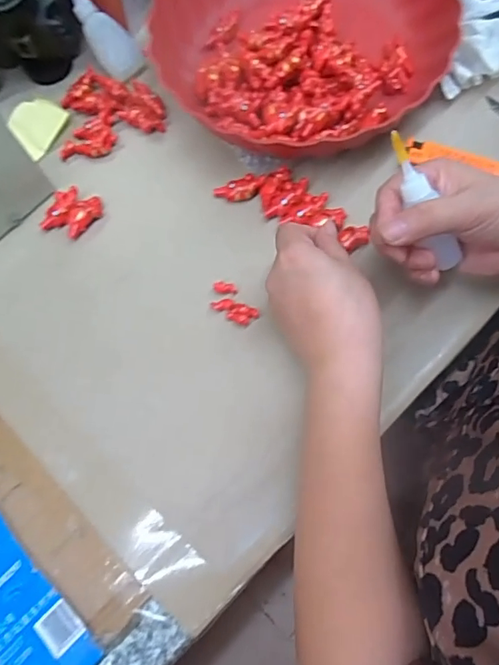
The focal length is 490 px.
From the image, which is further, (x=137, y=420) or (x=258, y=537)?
(x=137, y=420)

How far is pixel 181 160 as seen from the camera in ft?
1.45

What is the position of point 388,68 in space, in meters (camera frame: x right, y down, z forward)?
(0.118, -0.222, 0.420)

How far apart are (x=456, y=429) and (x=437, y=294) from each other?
12.4 centimetres

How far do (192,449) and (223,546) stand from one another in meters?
0.07

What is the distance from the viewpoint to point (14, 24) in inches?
17.26

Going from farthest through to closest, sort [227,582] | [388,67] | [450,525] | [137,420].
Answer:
[388,67]
[137,420]
[227,582]
[450,525]

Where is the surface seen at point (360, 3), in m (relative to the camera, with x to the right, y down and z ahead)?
(0.104, -0.306, 0.466)

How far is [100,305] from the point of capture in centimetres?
39.2

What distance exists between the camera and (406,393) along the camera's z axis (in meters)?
0.35

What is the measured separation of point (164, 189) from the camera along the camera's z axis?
0.42 meters

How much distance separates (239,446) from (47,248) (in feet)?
0.75

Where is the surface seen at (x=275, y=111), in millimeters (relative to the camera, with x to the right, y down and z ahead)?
(21, -176, 399)

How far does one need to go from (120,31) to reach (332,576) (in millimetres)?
472

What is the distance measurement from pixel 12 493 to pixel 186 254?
218mm

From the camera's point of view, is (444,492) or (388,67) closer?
(444,492)

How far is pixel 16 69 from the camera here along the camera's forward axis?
1.592 ft

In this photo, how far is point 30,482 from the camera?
346mm

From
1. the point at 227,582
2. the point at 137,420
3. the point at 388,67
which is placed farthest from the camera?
the point at 388,67

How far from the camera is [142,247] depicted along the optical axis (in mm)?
410

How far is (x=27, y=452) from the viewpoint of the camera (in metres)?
0.35

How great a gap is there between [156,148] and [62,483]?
0.29 m

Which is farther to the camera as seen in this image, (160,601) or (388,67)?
(388,67)
